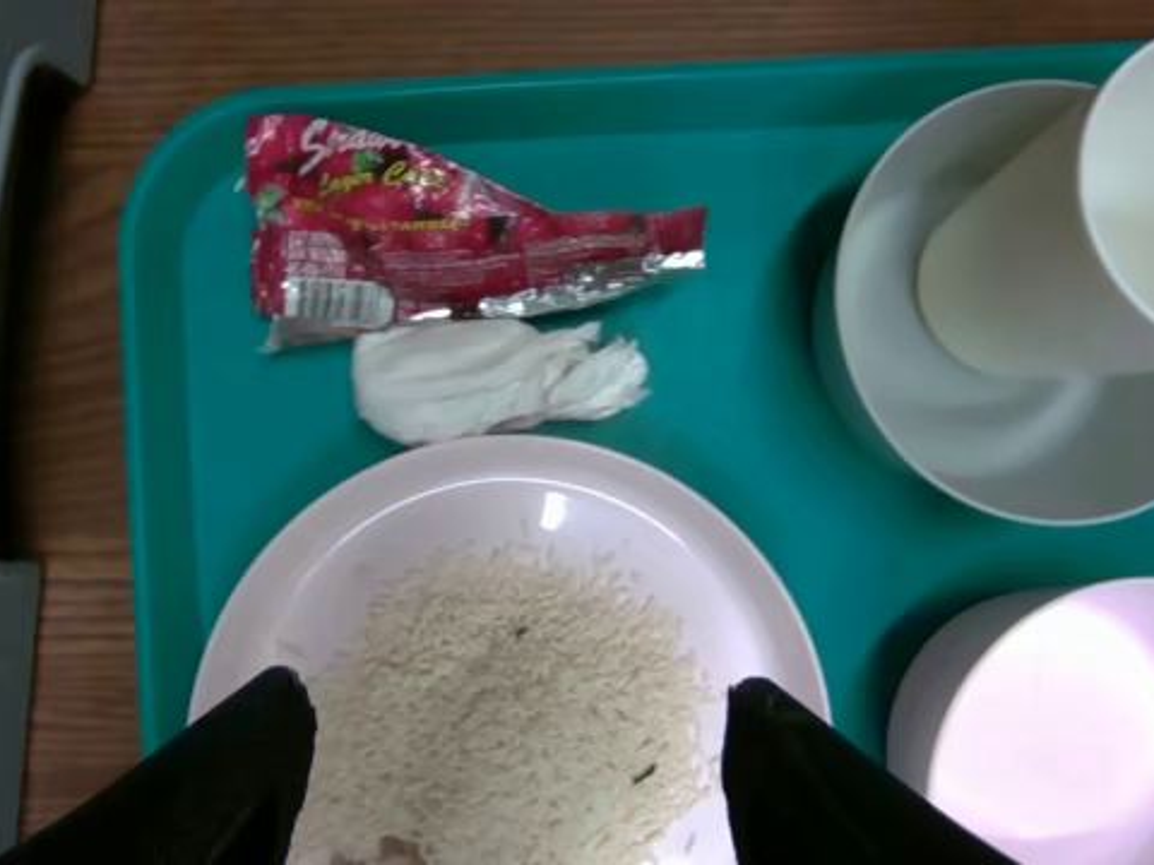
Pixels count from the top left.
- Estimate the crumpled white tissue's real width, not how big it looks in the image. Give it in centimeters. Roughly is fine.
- 3 centimeters.
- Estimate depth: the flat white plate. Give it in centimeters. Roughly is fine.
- 23 centimeters.
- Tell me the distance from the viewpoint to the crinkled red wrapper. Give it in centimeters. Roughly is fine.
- 22 centimeters.
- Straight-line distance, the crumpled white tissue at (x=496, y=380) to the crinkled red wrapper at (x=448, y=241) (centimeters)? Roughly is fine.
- 4 centimeters.
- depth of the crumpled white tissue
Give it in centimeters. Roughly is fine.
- 22 centimeters.
